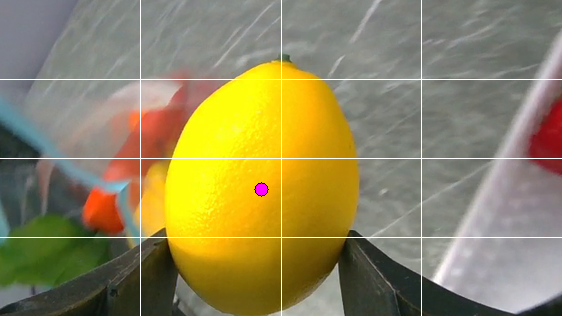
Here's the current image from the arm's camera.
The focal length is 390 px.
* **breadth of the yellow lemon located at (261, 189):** 0.061 m
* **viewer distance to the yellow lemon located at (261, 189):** 0.108 m
